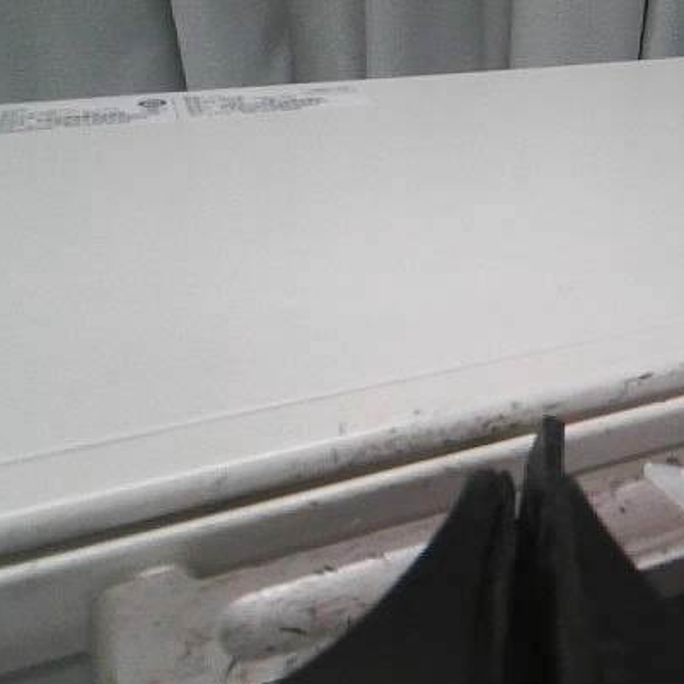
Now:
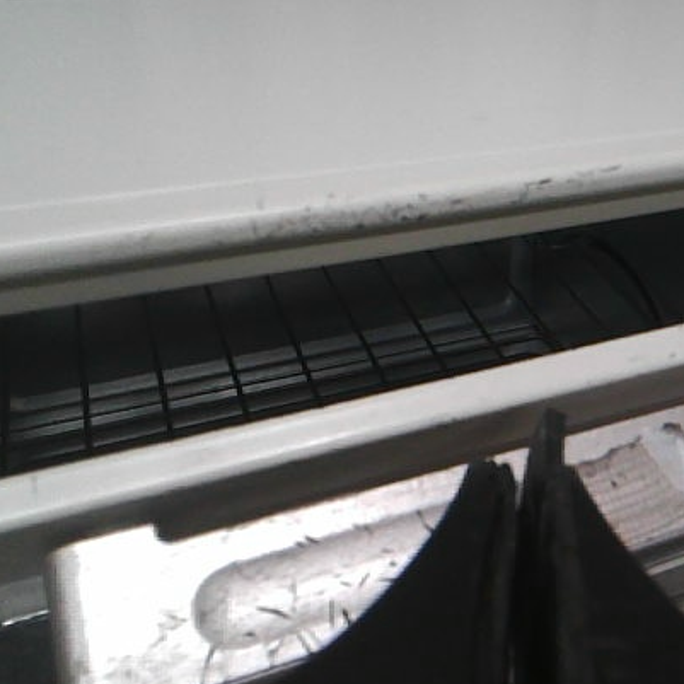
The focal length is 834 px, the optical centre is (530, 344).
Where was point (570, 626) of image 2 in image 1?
on the gripper
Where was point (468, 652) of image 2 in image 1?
on the gripper
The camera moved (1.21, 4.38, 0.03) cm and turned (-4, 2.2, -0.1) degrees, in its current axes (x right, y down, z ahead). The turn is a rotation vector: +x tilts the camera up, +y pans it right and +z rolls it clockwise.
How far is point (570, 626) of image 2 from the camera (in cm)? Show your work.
Match in image 1: it moves with the camera, so can't triangulate
Depth ≈ 7.9 cm
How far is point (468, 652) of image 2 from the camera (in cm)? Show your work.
Match in image 1: it moves with the camera, so can't triangulate
Depth ≈ 7.1 cm
